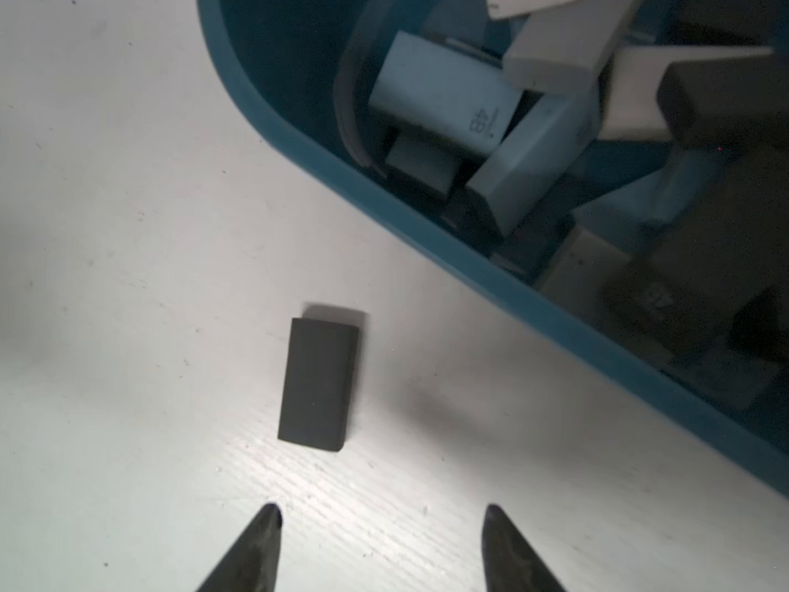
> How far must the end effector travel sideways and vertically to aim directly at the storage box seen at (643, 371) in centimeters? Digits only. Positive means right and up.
[5.1, 4.7]
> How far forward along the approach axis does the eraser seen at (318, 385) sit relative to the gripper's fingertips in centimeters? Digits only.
5.3
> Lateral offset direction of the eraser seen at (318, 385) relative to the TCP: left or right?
left
